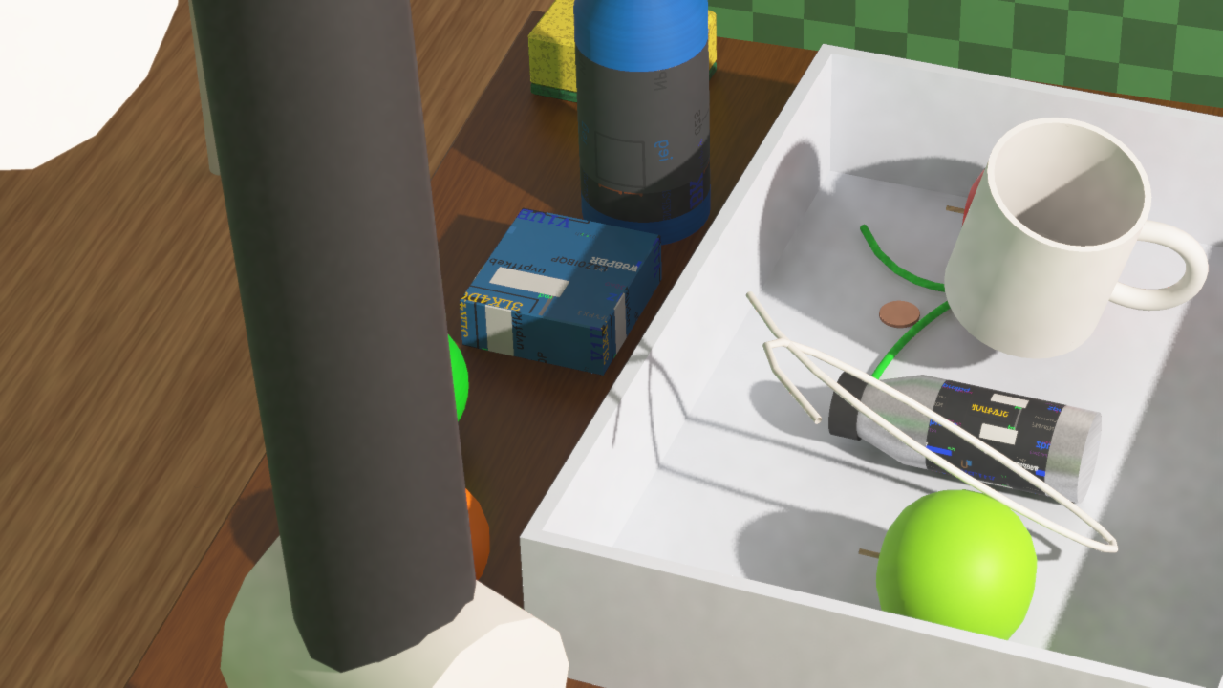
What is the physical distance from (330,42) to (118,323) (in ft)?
7.002

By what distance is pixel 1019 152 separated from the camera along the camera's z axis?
1495 mm

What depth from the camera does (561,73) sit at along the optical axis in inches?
68.97

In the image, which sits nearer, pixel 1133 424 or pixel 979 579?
pixel 979 579

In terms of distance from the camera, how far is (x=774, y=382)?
156.2 centimetres

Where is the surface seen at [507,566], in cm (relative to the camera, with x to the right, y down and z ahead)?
(-4.6, 9.9, 146.9)

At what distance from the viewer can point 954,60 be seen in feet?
6.780

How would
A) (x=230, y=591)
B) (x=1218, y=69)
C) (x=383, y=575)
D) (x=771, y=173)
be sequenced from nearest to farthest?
1. (x=383, y=575)
2. (x=230, y=591)
3. (x=771, y=173)
4. (x=1218, y=69)

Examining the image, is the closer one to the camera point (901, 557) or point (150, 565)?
point (901, 557)

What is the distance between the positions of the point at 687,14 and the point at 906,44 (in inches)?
19.89

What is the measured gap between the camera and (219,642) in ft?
4.708

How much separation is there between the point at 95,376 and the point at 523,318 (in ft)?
5.073

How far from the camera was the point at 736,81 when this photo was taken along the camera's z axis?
1773 mm

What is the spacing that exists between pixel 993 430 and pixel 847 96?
0.260m

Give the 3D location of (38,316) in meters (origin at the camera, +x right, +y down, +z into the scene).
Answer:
(-0.545, -0.026, 3.128)

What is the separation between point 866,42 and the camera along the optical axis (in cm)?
207.8

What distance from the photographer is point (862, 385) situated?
4.926 ft
